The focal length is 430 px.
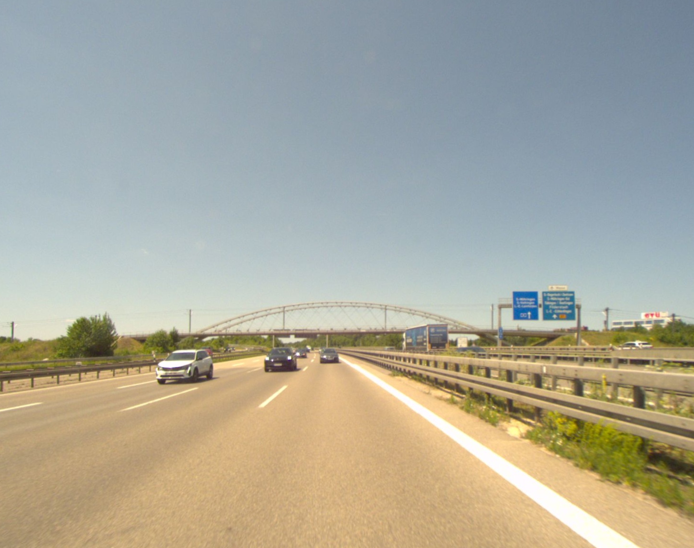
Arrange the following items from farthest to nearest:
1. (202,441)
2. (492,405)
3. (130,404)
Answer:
(130,404) → (492,405) → (202,441)

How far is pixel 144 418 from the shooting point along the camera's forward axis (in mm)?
10327

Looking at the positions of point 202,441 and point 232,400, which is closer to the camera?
point 202,441

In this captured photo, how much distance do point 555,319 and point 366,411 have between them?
220 feet

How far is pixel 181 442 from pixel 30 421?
5.84 metres

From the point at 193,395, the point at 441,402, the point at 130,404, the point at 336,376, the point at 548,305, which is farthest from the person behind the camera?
the point at 548,305

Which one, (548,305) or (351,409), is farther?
(548,305)

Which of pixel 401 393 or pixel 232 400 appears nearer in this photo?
pixel 232 400

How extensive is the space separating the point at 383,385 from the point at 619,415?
10.1m

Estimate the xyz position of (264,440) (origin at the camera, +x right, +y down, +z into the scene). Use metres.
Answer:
(-1.51, 3.02, 7.47)

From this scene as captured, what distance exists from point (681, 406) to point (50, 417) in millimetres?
13213

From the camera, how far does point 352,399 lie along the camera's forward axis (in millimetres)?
13048

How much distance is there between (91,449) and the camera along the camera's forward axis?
6915mm

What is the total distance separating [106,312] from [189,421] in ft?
211

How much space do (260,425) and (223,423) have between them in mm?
936

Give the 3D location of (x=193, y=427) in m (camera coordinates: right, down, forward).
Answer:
(-3.37, 3.33, 8.90)

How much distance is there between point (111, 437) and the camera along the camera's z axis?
8.02 m

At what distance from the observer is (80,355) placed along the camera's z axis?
5727 centimetres

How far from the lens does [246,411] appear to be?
36.1 ft

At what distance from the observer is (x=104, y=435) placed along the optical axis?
322 inches

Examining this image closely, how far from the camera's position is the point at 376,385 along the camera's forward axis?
17.5m

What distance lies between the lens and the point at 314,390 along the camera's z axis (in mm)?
15966

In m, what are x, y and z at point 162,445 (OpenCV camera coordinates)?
(-3.31, 3.04, 7.21)
